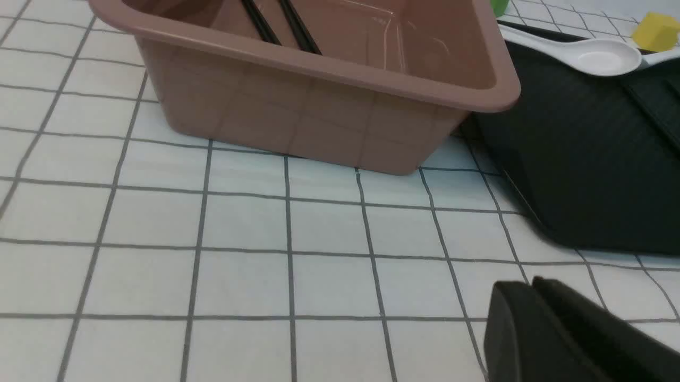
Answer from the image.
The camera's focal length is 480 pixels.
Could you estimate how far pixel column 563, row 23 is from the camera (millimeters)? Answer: 594 millimeters
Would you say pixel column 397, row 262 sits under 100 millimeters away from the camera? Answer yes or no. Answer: No
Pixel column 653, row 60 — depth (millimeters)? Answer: 532 millimeters
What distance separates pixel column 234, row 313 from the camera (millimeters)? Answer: 232 millimeters
